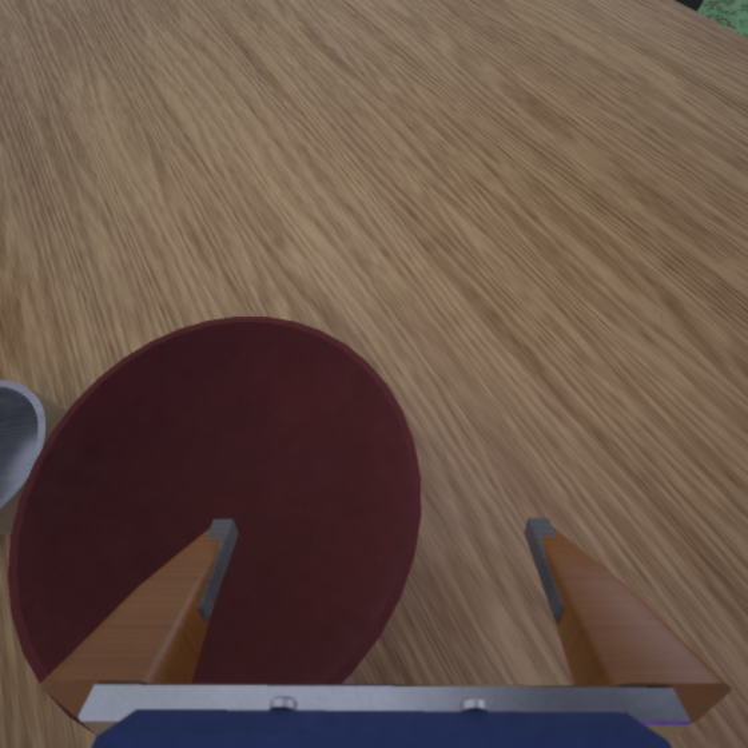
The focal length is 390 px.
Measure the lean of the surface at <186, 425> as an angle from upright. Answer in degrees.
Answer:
42°
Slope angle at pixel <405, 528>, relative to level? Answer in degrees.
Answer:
74°
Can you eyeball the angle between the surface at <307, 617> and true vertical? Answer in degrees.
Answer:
42°
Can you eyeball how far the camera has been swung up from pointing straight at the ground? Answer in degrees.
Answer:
25°
